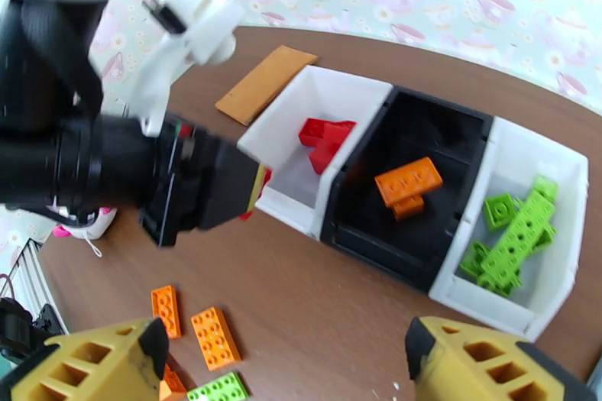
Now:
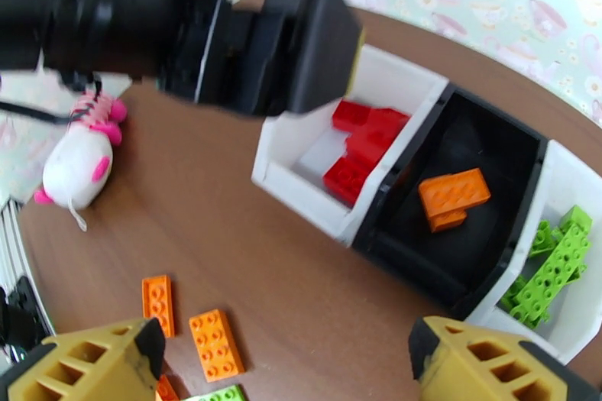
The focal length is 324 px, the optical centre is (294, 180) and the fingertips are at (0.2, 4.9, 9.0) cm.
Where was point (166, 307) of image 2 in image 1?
[172, 312]
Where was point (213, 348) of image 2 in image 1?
[212, 339]
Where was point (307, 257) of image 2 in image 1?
[288, 255]
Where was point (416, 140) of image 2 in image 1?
[363, 140]
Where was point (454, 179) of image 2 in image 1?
[406, 169]
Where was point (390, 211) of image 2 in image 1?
[349, 205]
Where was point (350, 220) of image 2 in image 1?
[314, 216]
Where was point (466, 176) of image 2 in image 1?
[417, 165]
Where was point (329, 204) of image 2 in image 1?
[299, 206]
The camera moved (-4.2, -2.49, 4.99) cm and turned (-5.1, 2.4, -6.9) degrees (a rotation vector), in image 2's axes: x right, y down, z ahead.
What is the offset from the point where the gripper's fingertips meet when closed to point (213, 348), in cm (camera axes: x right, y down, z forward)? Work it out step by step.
In image 1: (212, 339)
Lens distortion: small
Corrected for the turn = (212, 339) rotated by (5.1, -2.4, 6.9) degrees = (184, 295)
Disparity in y = 295 - 348 = -53 px
Pixels from centre = 295 - 180 = 115 px
Depth = (focal length × move down - pixels from centre × move ahead) / disparity = (324 × (-2.49) - 115 × 4.99) / (-53) = (-806.76 - 573.85) / (-53) = -1380.61 / (-53) = 26.0 cm
Right of the camera ≈ -7.5 cm
Down from the camera ≈ 15.5 cm
From the fingertips = (right, down, depth) - fingertips = (-7.5, 15.5, 26.0) - (0.2, 4.9, 9.0) = (-7.7, 10.6, 17.0) cm
Is that point where the fingertips would close? no
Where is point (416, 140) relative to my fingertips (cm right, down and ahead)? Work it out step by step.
In image 1: (363, 140)
Lens distortion: too large to triangulate
Estimated depth ≈ 25.2 cm
Right of the camera ≈ 10.1 cm
Down from the camera ≈ -3.3 cm
From the fingertips = (right, down, depth) - fingertips = (10.1, -3.3, 25.2) - (0.2, 4.9, 9.0) = (9.9, -8.2, 16.2) cm
Is that point where the fingertips would close? no
